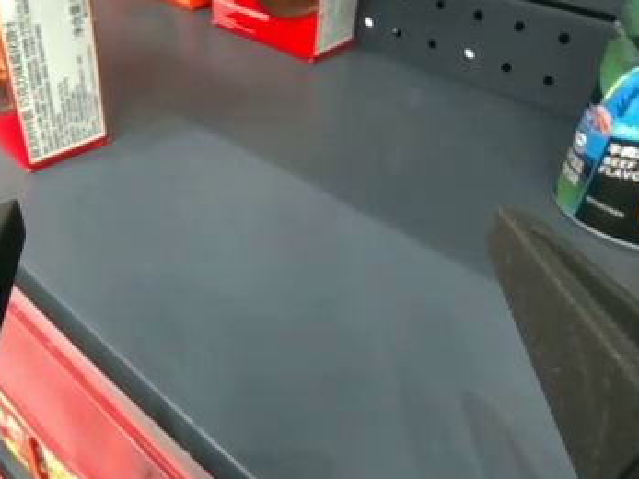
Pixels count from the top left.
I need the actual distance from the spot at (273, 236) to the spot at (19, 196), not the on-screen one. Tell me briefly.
Roughly 12.2 centimeters.
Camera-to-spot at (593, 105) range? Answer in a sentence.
I'd say 28.7 centimeters.
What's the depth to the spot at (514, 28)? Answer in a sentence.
It's roughly 38.0 centimeters from the lens.
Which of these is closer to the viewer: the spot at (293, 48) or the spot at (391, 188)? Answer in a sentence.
The spot at (391, 188) is in front.
